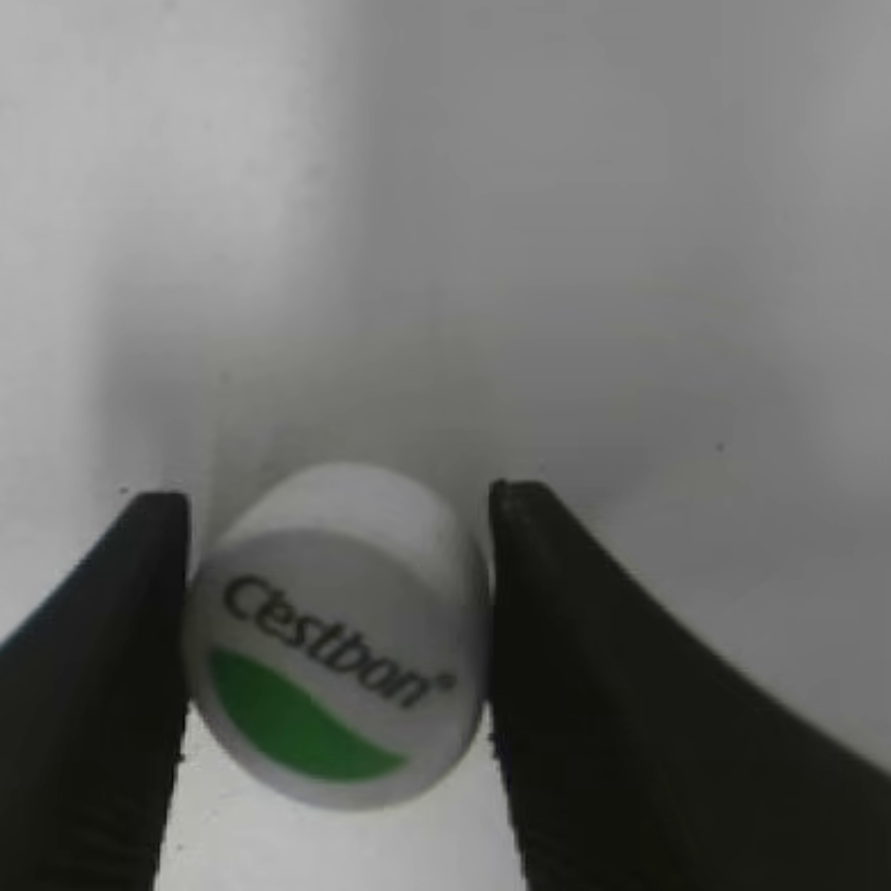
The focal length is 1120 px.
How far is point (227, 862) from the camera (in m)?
0.131
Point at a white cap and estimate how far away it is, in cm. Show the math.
Position in the image: (339, 604)
Endpoints: (335, 464), (335, 807)
Apparent size = 807 - 464 = 343 px
Actual size ~ 3.2 cm
Depth = focal length * actual size / apparent size = 1120 * 3.2 / 343 = 10.4 cm
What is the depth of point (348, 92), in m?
0.107
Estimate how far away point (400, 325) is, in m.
0.113
